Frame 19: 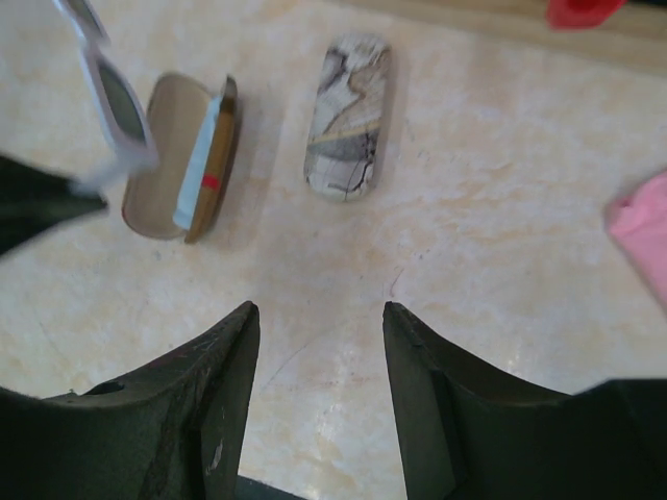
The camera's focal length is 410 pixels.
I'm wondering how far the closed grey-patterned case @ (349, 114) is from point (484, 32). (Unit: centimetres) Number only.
15.1
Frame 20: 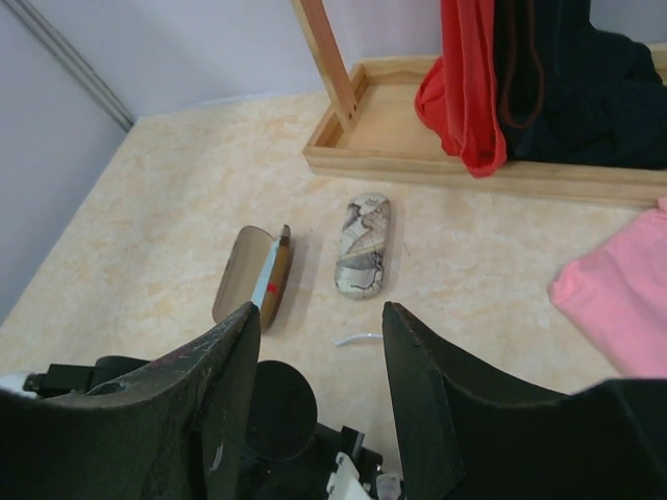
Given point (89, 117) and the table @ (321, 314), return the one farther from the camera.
point (89, 117)
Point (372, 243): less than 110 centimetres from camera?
Yep.
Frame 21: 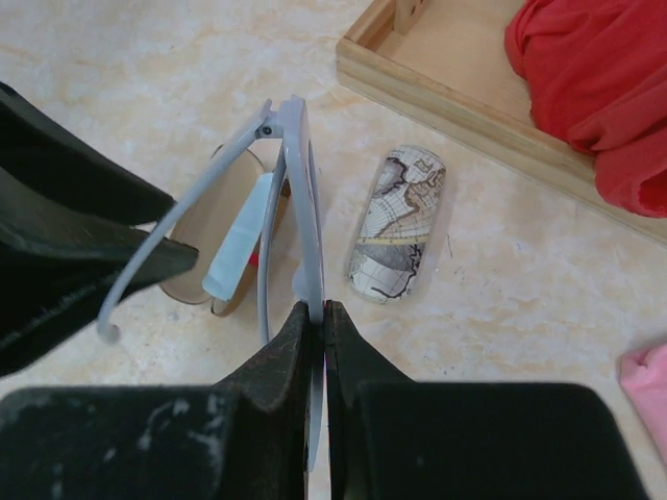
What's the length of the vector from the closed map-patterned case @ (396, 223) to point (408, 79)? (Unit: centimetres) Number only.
14.9
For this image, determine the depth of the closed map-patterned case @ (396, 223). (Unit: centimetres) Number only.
36.3
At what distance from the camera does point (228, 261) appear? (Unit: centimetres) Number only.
38.5
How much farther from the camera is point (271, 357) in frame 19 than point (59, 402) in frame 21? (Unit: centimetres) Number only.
32.5
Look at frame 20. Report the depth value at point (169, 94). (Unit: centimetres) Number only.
94.0
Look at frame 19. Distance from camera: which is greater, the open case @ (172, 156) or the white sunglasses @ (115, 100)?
open case
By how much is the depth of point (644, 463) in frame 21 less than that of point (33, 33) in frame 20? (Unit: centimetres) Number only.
50.7
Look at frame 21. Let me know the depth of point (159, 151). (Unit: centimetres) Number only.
44.6
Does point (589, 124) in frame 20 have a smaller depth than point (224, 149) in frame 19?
Nope.
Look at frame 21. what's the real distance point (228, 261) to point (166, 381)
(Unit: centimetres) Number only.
12.0
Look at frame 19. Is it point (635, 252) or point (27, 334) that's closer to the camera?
point (635, 252)
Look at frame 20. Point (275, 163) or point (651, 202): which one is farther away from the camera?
point (275, 163)
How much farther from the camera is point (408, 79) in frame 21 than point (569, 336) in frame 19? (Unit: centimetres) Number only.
8.5
